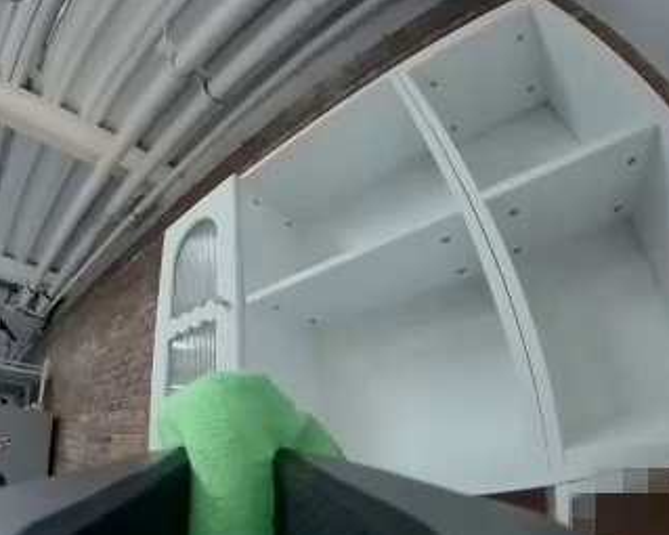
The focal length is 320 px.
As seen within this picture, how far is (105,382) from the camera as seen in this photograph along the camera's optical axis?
1.444m

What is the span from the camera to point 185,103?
1.268m

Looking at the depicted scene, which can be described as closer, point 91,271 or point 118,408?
point 118,408

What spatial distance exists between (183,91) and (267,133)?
1.408 ft

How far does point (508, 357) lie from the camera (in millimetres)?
547

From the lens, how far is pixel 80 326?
6.482 ft

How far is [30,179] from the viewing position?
1.505 metres

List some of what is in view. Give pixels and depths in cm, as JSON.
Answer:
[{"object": "cloth", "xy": [229, 515], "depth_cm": 8.2}, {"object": "shelf", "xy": [483, 303], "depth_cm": 60.3}]

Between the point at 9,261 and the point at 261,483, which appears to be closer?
the point at 261,483

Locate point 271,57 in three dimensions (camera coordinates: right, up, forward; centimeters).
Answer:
(-19.7, 81.6, 111.1)

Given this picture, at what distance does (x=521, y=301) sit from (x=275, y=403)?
344mm

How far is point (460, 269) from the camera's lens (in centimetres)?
58.8

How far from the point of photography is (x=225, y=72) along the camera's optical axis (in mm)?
1072

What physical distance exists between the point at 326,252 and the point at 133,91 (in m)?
1.396

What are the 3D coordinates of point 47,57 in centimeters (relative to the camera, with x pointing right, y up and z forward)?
(-132.0, 112.3, 100.6)

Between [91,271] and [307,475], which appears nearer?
[307,475]

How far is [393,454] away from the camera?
573mm

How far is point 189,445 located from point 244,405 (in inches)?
0.90
